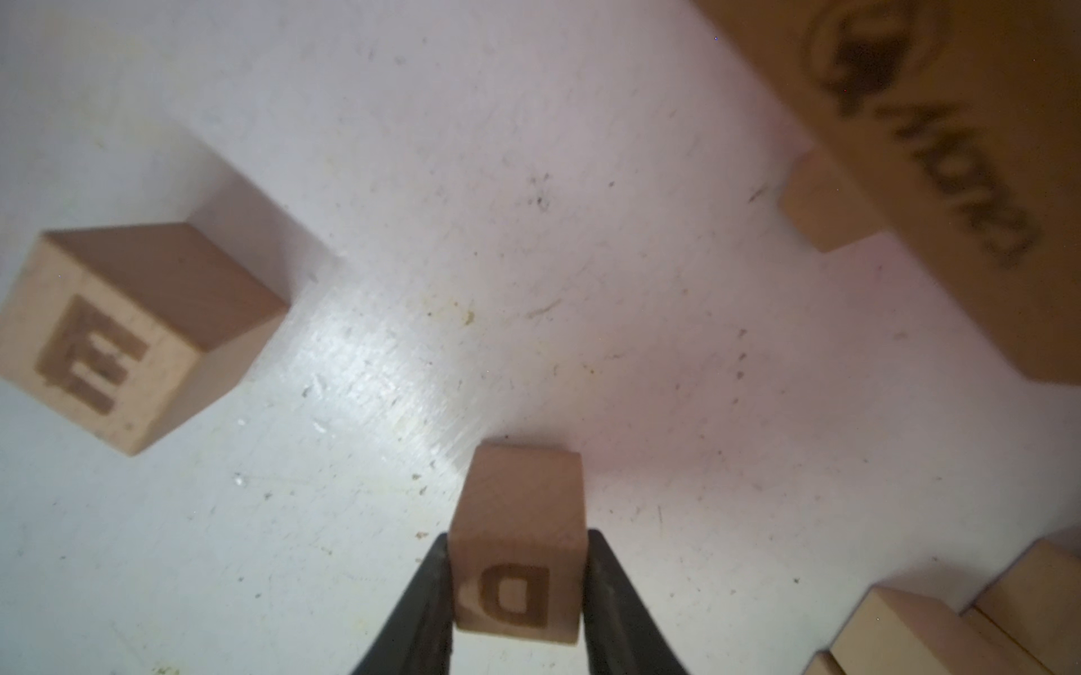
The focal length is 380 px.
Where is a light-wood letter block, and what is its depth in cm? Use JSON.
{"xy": [902, 636], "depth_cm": 11.6}
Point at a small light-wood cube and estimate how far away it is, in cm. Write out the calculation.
Pixel: (516, 542)
Opposite edges: (449, 536), (587, 549)
Size in pixels = √((587 − 449)² + (549 − 536)²) = 139 px
Physical size ≈ 3.0 cm
Depth = focal length × physical size / size in pixels = 380 × 3.0 / 139 = 8.2 cm
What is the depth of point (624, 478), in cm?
11.5
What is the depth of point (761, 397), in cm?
10.8
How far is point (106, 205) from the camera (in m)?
0.089
